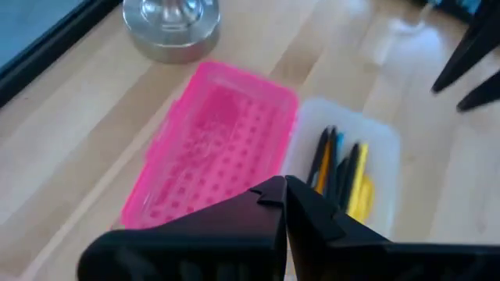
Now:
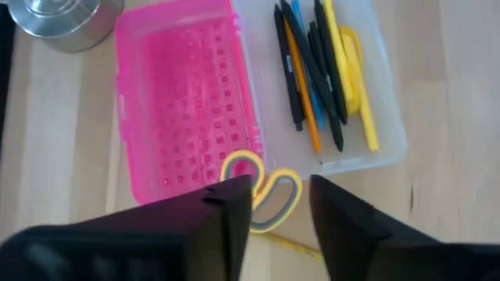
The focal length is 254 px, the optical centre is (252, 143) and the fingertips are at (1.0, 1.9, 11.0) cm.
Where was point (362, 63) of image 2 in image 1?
[368, 212]
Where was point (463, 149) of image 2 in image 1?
out of view
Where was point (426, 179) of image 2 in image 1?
out of view
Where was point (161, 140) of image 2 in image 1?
[174, 172]
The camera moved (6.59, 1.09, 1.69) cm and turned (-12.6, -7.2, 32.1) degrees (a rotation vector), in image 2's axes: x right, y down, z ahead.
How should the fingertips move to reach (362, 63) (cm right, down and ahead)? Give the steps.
In image 1: (368, 212)
Lens distortion: small
With the camera's turn undone = (368, 212) rotated by (12.6, 7.2, -32.1) degrees = (412, 75)
Disparity in x = 412 - 362 = 50 px
Pixels from centre = 412 - 252 = 160 px
Depth = (focal length * move right - pixels from centre * move ahead) / disparity = (254 * 6.59 - 160 * 1.69) / 50 = (1673.86 - 270.4) / 50 = 1403.46 / 50 = 28.1 cm
Right of the camera ≈ 12.3 cm
Down from the camera ≈ -8.9 cm
Offset = (right, down, depth) - fingertips = (12.3, -8.9, 28.1) - (1.0, 1.9, 11.0) = (11.3, -10.8, 17.1) cm
Between the fingers? no
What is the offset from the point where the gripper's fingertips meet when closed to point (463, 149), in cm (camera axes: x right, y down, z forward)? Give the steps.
In image 1: out of view, so can't triangulate
Depth by eye ≈ 25.2 cm
Right of the camera ≈ 21.3 cm
Down from the camera ≈ 0.6 cm
Offset = (right, down, depth) - fingertips = (21.3, 0.6, 25.2) - (1.0, 1.9, 11.0) = (20.3, -1.3, 14.2) cm
Between the fingers? no
